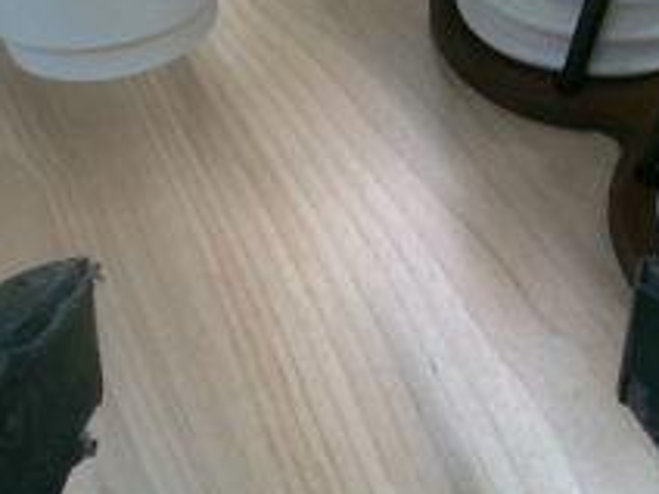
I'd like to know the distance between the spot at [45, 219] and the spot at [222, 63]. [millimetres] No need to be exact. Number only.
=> 84
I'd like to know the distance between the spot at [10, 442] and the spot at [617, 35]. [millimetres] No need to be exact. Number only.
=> 185
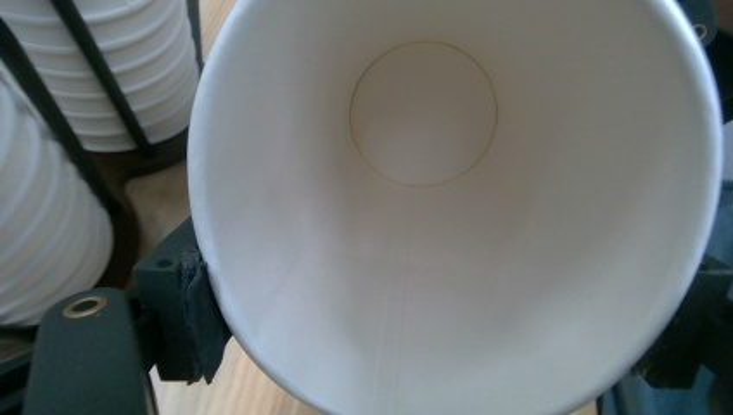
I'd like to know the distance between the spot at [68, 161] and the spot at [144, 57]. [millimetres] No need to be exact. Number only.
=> 56
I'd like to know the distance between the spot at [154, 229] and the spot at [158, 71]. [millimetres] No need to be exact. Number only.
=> 84
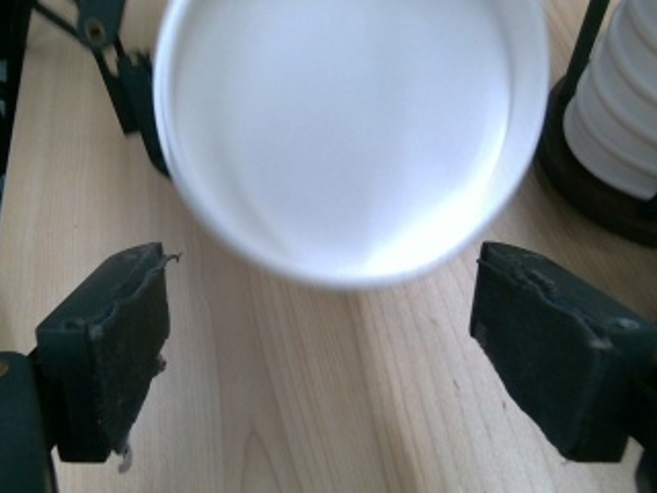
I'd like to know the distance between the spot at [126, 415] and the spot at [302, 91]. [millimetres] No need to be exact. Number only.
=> 85
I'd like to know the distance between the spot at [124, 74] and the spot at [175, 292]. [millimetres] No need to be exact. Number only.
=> 106
